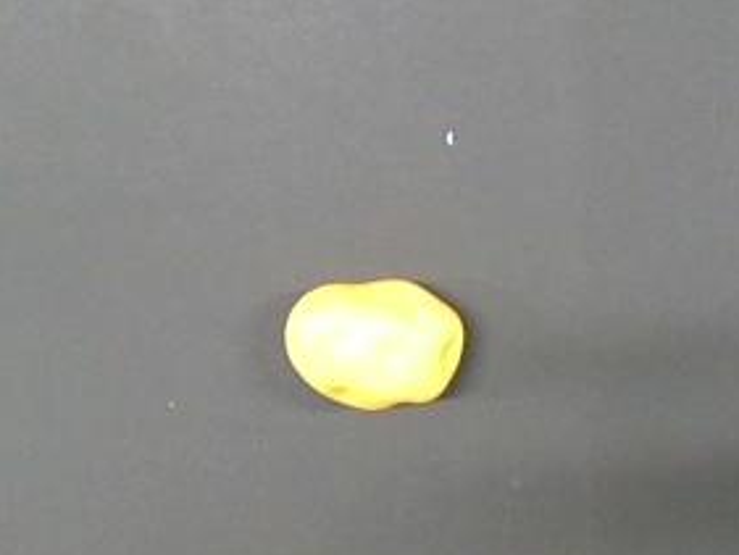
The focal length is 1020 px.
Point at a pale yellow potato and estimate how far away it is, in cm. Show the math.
Pixel: (374, 348)
Edges: (287, 344), (461, 344)
Span in pixels = 461 − 287 = 174 px
Real span ≈ 9.0 cm
Distance = focal length × real span ÷ span in pixels = 1020 × 9.0 ÷ 174 = 52.8 cm
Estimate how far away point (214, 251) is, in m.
0.564
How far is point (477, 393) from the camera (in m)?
0.585
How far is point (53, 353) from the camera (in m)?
0.578
